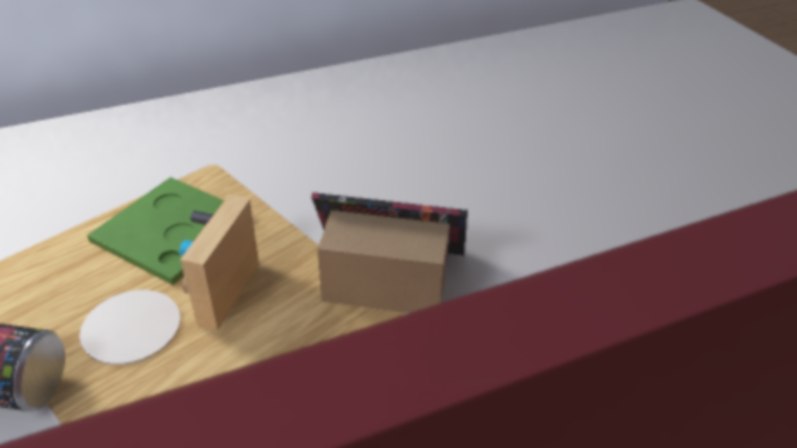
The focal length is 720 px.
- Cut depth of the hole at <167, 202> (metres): 0.004
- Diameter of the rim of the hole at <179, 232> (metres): 0.036
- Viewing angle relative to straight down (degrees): 49
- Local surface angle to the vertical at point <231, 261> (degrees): 0
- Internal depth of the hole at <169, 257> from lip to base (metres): 0.007
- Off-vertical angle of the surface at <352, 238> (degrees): 90
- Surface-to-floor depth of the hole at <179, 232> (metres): 0.003
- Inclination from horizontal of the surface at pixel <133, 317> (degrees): 0
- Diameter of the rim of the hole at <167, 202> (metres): 0.034
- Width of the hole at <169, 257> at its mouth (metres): 0.024
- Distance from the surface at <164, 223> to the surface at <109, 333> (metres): 0.166
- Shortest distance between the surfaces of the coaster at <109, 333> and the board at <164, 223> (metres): 0.017
